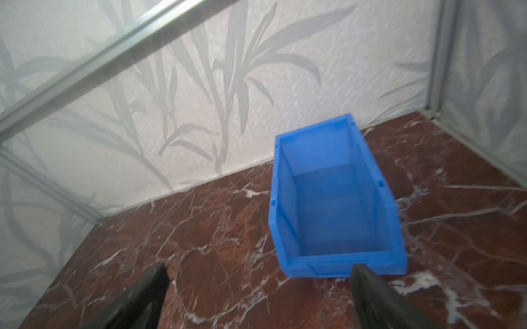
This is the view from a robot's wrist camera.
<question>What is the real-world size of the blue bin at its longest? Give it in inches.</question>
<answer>9.7 in</answer>
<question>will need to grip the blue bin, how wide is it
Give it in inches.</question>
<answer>6.0 in</answer>
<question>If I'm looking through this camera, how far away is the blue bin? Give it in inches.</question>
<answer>13.0 in</answer>
